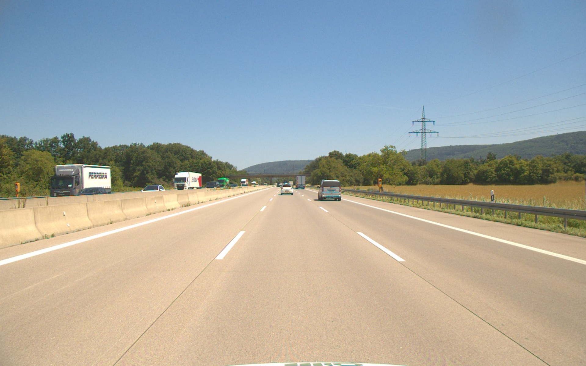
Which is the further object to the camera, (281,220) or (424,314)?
(281,220)

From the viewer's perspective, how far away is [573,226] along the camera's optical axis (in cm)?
1919

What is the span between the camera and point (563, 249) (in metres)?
11.9

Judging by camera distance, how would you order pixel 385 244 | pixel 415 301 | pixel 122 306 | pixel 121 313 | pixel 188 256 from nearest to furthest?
1. pixel 121 313
2. pixel 122 306
3. pixel 415 301
4. pixel 188 256
5. pixel 385 244

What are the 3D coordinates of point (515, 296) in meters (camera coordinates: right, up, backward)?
(3.02, -1.54, -6.83)

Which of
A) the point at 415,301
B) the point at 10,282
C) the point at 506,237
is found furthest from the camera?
the point at 506,237

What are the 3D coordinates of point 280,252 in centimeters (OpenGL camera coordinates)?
(-38, -153, -1083)

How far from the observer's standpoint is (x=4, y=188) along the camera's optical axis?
5550cm

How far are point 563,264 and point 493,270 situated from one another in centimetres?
174

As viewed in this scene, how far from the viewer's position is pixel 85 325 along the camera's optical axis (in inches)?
207

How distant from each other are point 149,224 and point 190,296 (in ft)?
40.6

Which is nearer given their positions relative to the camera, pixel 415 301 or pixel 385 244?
pixel 415 301

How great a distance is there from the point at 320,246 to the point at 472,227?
8077mm

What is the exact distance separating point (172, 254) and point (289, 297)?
475 centimetres

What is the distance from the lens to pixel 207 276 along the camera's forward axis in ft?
26.6

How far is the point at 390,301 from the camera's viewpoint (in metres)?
6.45

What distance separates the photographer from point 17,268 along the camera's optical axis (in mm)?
8711

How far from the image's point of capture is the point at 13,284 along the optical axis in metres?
7.39

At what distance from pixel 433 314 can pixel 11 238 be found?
10378mm

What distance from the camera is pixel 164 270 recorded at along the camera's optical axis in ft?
28.1

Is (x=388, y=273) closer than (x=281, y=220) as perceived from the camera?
Yes

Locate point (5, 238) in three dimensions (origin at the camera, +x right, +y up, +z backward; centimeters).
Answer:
(-684, -131, -1152)

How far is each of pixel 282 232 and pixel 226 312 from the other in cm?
954
